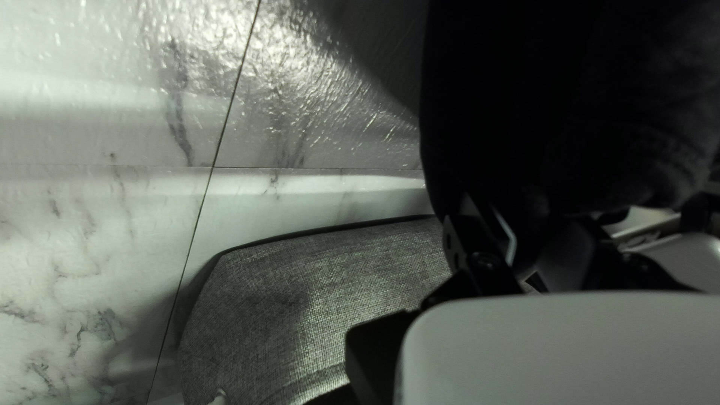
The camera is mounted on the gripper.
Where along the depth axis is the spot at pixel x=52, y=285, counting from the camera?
about 23.8 centimetres
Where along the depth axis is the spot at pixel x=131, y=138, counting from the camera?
about 19.0 centimetres
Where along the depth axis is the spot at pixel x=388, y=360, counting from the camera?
about 9.0 centimetres
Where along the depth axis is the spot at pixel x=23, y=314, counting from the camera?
about 24.6 centimetres
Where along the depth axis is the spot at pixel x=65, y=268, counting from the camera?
about 23.2 centimetres
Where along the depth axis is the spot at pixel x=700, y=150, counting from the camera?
about 10.3 centimetres
